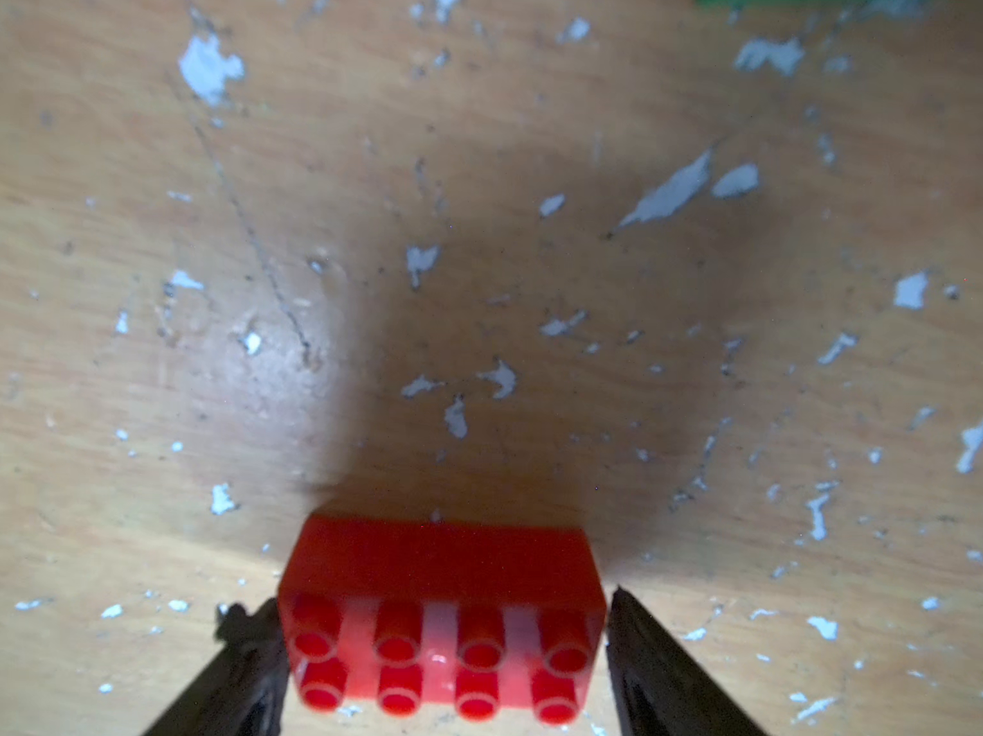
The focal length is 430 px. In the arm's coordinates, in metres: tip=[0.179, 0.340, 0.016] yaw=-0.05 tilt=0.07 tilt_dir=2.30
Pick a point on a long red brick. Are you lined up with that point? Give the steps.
Long red brick: pixel (441, 564)
Spot straight below the gripper: (439, 618)
Offset right in the image ≈ 0.000 m
Offset up in the image ≈ 0.015 m
Image right, in the arm's axes = (cos(yaw), sin(yaw)) = (cos(-0.05), sin(-0.05)) = (0.999, -0.050)
Image up, in the arm's axes = (-sin(yaw), cos(yaw)) = (0.050, 0.999)
Move = offset right × image right + offset up × image up = 0.000 × (0.999, -0.050) + 0.015 × (0.050, 0.999) = (0.001, 0.015) m
New position = tip + move = (0.179, 0.340) + (0.001, 0.015) = (0.180, 0.355) m
Length of the move = √(0.001² + 0.015²) = 0.015 m
Lined up (within 0.02 m)? 0.015 < 0.02, so yes
